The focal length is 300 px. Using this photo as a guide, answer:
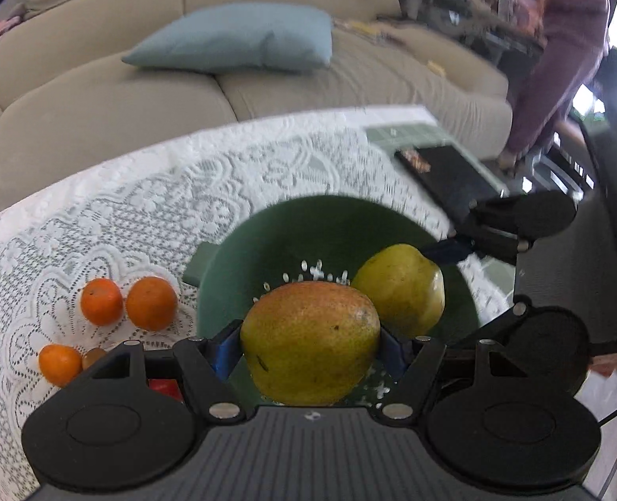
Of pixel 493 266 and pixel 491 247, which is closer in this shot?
pixel 491 247

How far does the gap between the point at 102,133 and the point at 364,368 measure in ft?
1.721

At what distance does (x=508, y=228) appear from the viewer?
0.504 ft

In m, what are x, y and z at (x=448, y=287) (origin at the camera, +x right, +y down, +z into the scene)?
(0.114, 0.030, 0.220)

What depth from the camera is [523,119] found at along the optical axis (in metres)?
1.047

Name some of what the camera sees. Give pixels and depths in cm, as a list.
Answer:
- green colander (247, 268): 22.5 cm
- pear (311, 343): 11.0 cm

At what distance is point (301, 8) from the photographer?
570mm

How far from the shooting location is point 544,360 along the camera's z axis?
0.086 metres

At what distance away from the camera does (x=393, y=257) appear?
180mm

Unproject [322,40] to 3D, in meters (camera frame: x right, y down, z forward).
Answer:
(0.028, -0.434, 0.494)

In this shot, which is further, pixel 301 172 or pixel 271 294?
pixel 301 172

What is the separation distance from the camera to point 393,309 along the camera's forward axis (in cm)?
16.7

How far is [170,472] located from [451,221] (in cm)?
39.6

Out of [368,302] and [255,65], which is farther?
[255,65]

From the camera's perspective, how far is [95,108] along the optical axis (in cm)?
41.3

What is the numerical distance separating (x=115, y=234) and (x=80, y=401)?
28.7 cm

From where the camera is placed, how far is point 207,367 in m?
0.080

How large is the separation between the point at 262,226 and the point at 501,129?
3.542ft
